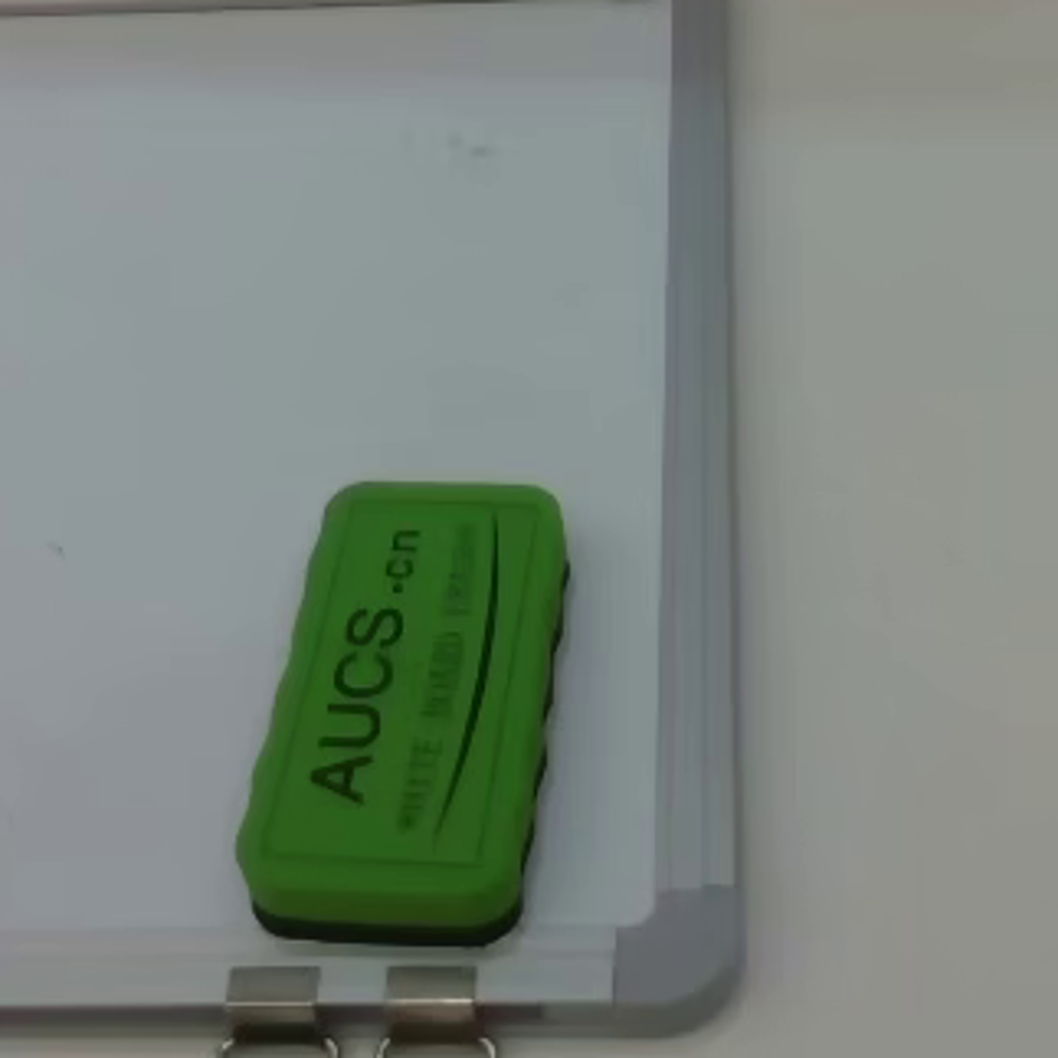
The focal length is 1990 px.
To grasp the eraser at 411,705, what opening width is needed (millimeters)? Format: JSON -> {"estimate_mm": 59}
